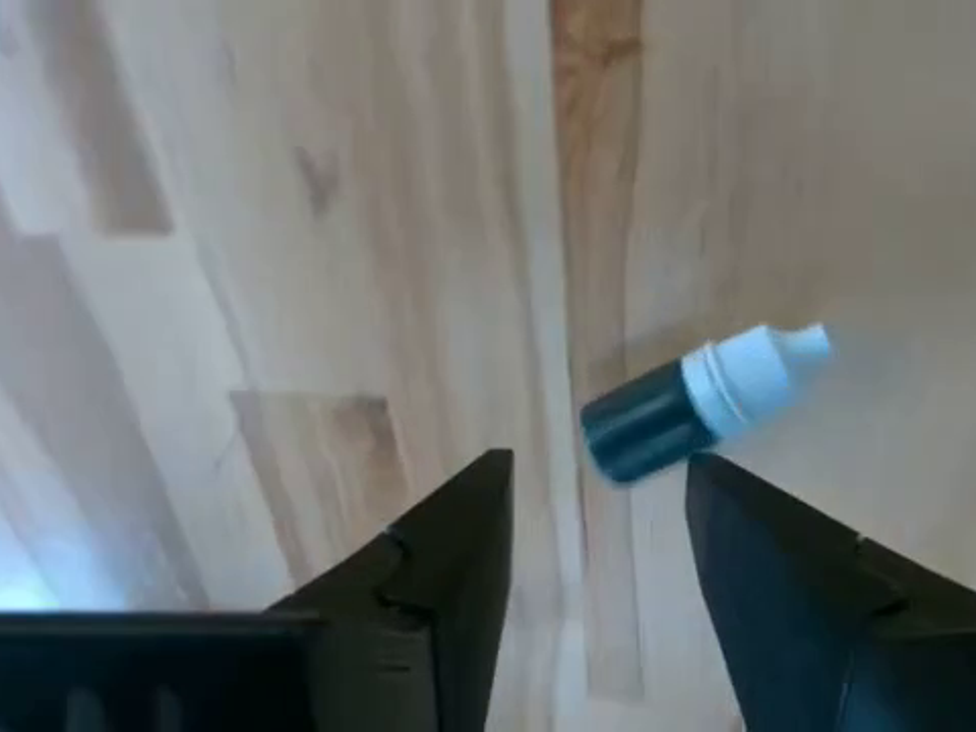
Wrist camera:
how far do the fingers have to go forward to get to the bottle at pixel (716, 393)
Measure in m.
0.022

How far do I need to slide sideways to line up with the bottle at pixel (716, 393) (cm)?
right by 2.2

